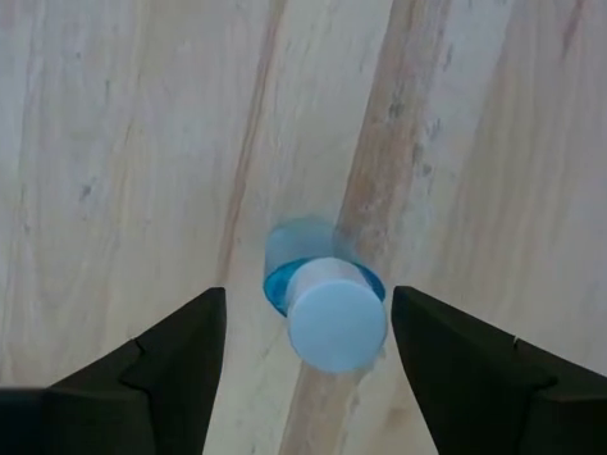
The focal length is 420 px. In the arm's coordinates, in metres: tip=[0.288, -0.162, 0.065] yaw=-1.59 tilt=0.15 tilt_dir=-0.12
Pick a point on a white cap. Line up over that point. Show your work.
White cap: pixel (337, 319)
Where the gripper would land: (306, 300)
Gap right in the image: about 0.006 m
Gap up in the image: about 0.001 m
Image right, in the arm's axes = (cos(yaw), sin(yaw)) = (cos(-1.59), sin(-1.59)) = (-0.019, -1.000)
Image up, in the arm's axes = (-sin(yaw), cos(yaw)) = (1.000, -0.019)
Move = gap right * image right + gap up * image up = 0.006 * (-0.019, -1.000) + 0.001 * (1.000, -0.019) = (0.001, -0.006) m
Goal = tip + move = (0.288, -0.162) + (0.001, -0.006) = (0.289, -0.168) m
Length of the move = sqrt(0.001^2 + (-0.006)^2) = 0.006 m
Lined up to begin with (within 0.02 m)? 0.006 < 0.02, so yes
